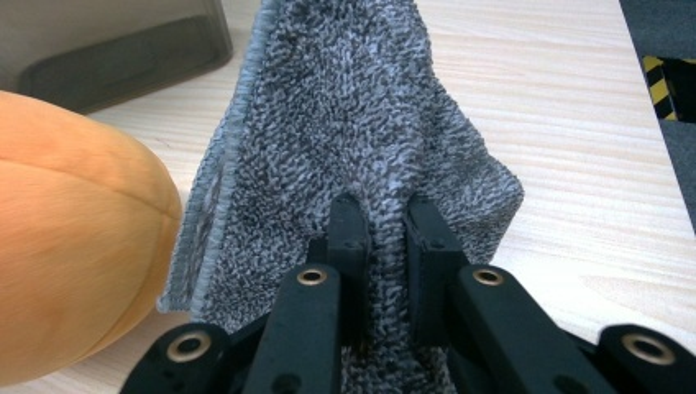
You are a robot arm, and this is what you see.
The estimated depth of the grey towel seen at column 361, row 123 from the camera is 4.0 inches.
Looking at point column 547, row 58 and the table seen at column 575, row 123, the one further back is point column 547, row 58.
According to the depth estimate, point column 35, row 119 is 5.0 inches from the camera.
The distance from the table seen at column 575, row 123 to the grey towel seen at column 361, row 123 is 8.4 inches.
